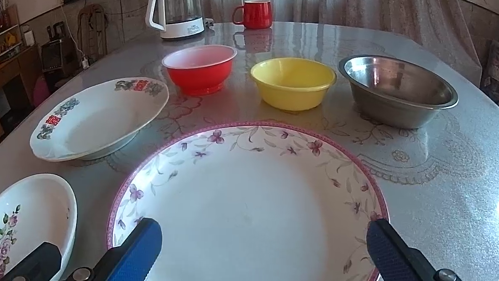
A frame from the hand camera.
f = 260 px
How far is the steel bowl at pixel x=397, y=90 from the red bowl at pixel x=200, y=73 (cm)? 29 cm
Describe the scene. A table with a shiny, patterned covering holds several dishes, including a big floral plate at the front and white dishes on the left. Behind the big plate are a red bowl, a yellow bowl and a silver-coloured bowl. Further back are a kettle-like appliance and a red cup, and dark gripper fingers show along the bottom edge.
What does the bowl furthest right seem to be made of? It seems to be made of shiny metal, probably stainless steel.
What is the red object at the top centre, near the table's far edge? Mug
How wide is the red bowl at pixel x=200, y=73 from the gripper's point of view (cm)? 9 cm
